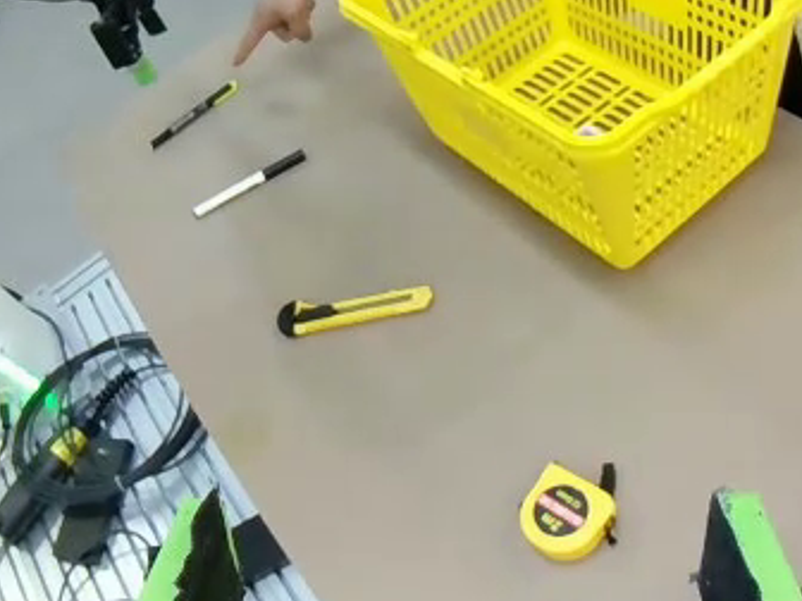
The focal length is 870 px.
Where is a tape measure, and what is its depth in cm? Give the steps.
Pixel: (566, 509)
Opposite edges: (521, 512), (614, 512)
Span in the image = 614 - 521 = 93 px
Actual span ~ 6.4 cm
Distance = focal length * actual span / span in the image = 870 * 6.4 / 93 = 59.9 cm
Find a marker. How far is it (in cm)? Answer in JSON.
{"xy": [285, 163], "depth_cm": 91.8}
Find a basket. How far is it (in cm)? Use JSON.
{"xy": [588, 44], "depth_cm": 89.7}
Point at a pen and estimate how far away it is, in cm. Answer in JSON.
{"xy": [232, 84], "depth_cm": 105.3}
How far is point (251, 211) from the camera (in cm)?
89.4
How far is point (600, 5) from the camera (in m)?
0.844
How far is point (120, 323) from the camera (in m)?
1.042
